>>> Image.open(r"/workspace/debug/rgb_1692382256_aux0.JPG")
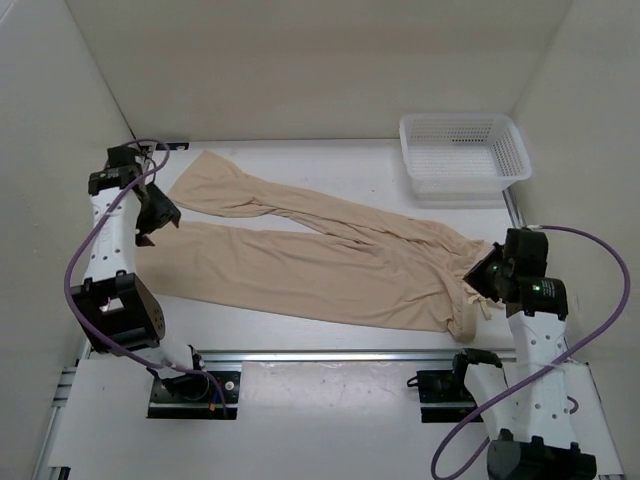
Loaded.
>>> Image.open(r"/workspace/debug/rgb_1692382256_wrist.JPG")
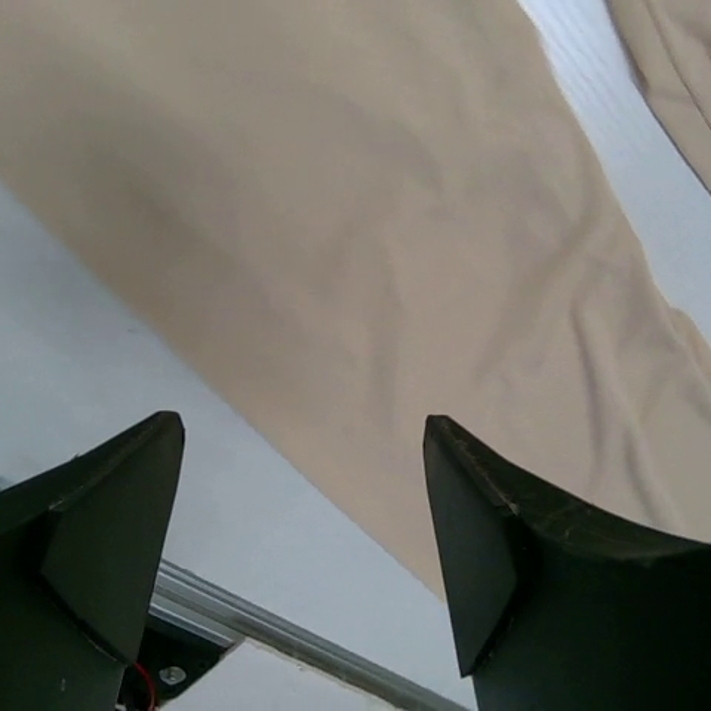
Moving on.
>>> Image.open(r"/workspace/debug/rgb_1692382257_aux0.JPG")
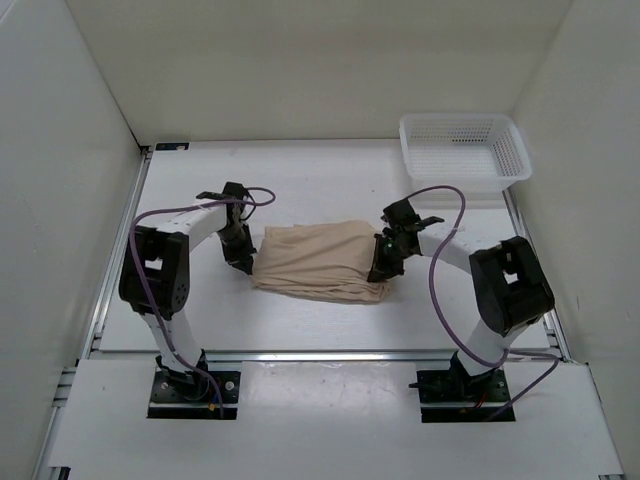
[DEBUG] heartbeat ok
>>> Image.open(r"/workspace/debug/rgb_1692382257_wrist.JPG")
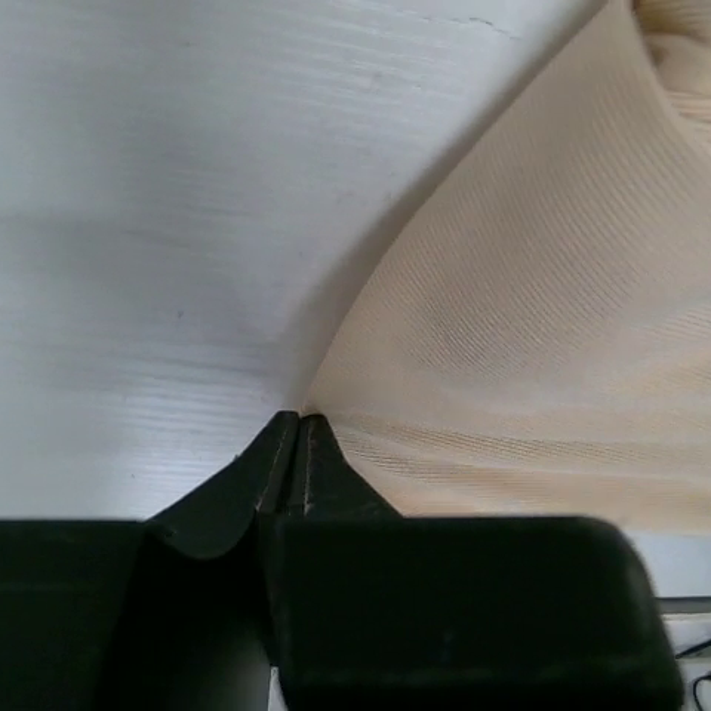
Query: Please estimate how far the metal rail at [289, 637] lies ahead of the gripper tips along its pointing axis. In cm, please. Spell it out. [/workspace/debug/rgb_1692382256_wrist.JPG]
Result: four centimetres
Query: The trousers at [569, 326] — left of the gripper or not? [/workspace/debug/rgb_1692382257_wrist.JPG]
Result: no
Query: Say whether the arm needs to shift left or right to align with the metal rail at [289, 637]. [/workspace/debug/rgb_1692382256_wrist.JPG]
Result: left
